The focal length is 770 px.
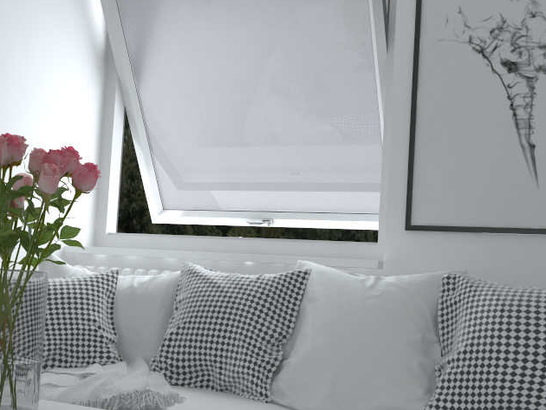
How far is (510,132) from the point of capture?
2.73m

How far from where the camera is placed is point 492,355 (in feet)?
6.93

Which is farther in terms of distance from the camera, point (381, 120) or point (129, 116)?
point (129, 116)

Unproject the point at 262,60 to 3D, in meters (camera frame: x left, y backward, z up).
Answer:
(0.05, -3.34, 0.62)

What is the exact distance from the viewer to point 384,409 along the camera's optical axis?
219cm

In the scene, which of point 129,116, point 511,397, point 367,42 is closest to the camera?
point 511,397

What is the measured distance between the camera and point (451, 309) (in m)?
2.34

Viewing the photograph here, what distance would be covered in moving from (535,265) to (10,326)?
181cm

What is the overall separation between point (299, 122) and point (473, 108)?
0.86 metres

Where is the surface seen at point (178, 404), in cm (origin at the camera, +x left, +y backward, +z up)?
(27, -216, -57)

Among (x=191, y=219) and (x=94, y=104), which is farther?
(x=191, y=219)

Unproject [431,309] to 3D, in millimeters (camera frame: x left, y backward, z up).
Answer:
(-485, -2365, -322)

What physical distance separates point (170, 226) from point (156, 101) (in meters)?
4.78

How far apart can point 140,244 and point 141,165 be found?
0.49 metres

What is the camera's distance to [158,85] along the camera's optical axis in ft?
11.8

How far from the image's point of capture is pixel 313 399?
2.27m

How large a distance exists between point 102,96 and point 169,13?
0.52 metres

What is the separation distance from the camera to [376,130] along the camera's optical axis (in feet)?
10.8

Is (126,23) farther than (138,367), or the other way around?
(126,23)

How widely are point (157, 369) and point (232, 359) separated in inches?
11.2

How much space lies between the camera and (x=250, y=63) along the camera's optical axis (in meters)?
3.37

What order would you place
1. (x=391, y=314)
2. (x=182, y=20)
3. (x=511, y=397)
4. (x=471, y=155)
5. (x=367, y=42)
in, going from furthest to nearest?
1. (x=182, y=20)
2. (x=367, y=42)
3. (x=471, y=155)
4. (x=391, y=314)
5. (x=511, y=397)

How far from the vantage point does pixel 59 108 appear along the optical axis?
3331 millimetres
